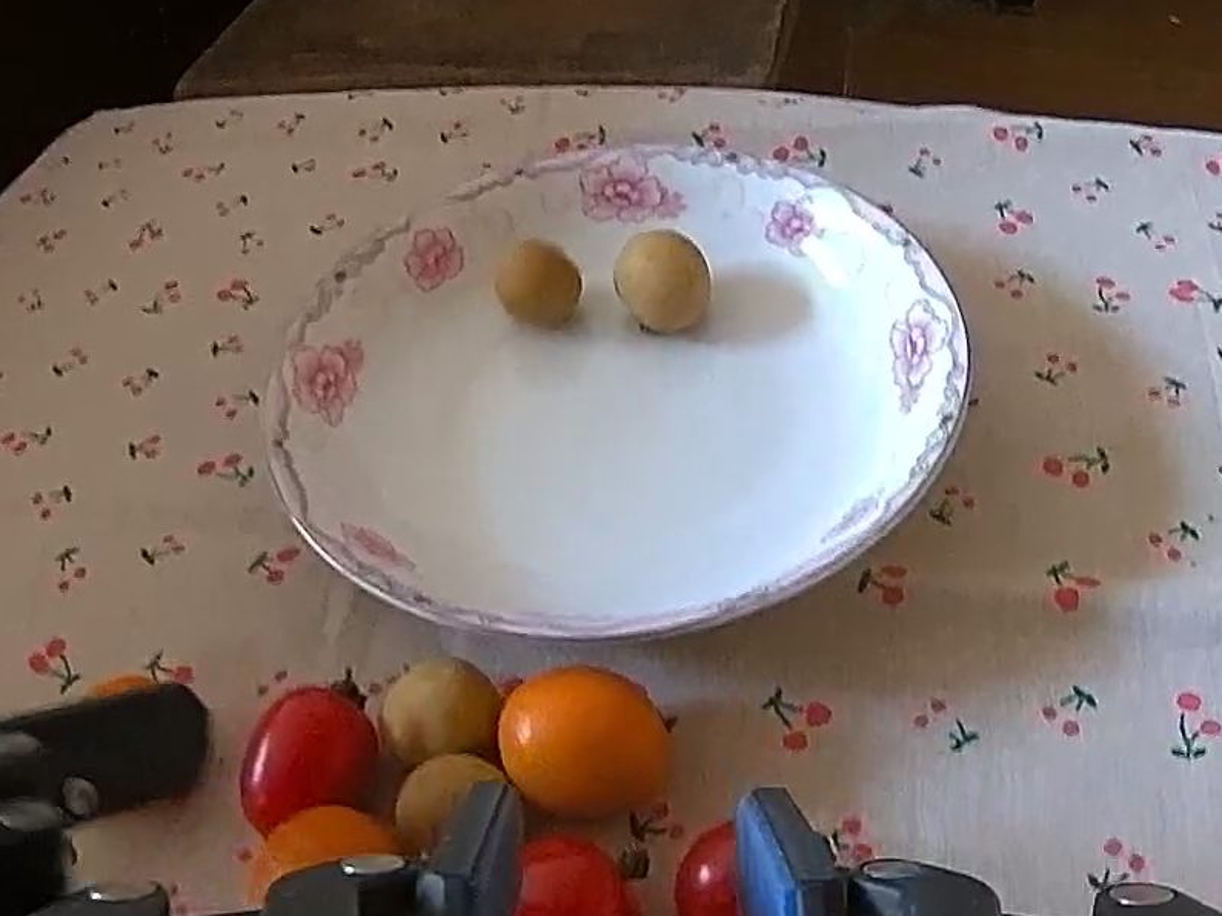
On the screen, to get to the small brown round fruit at column 660, row 272, which vertical direction does the plate at column 600, row 474 need to take?

up

Quick one: the small brown round fruit at column 660, row 272 narrower than 0.6in?

no

